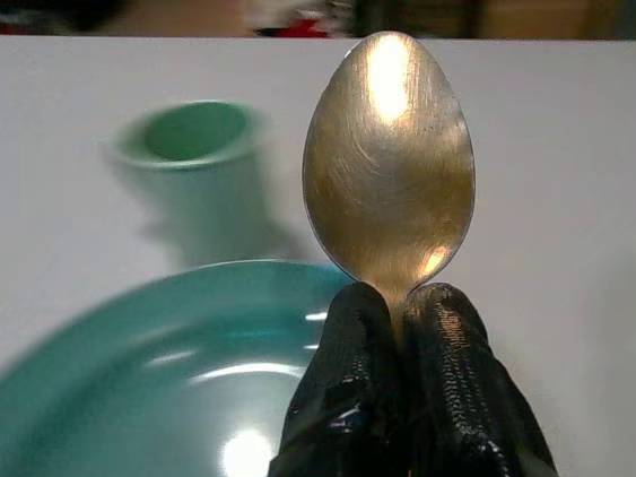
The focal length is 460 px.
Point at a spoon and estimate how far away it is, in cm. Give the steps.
Location: (388, 153)
Endpoints: (333, 261), (446, 79)
Span in pixels = √((446 − 333)² + (261 − 79)²) = 214 px
Real span ≈ 5.4 cm
Distance = focal length × real span / span in pixels = 460 × 5.4 / 214 = 11.6 cm
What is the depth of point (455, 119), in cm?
11.6
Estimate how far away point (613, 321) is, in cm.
23.9
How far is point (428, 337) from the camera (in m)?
0.077
